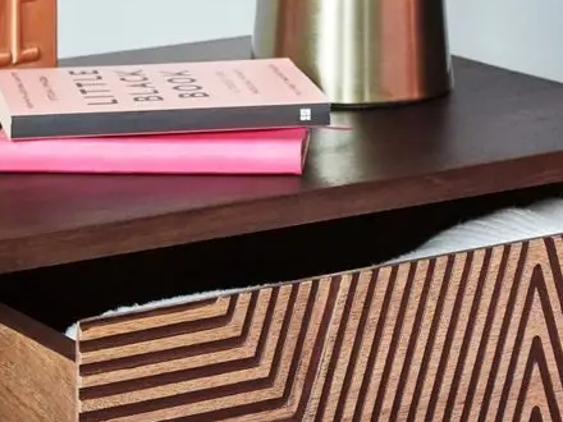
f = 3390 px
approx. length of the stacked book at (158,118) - 16cm.
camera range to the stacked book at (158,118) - 169cm.
